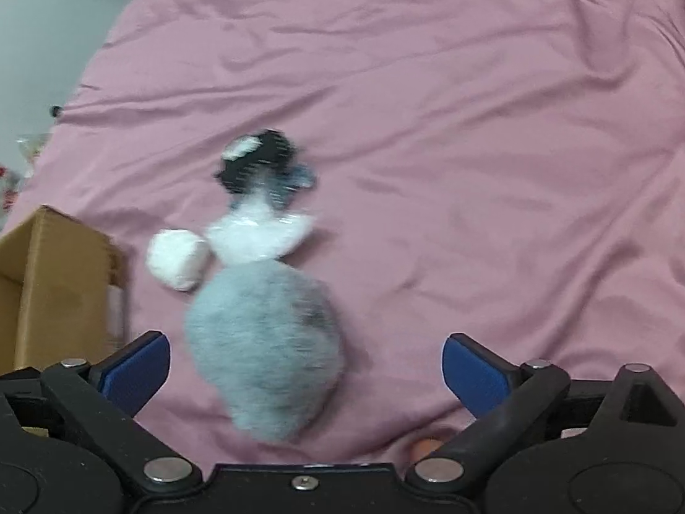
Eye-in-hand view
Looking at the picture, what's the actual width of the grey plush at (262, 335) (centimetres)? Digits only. 7.5
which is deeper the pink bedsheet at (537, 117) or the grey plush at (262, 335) pink bedsheet
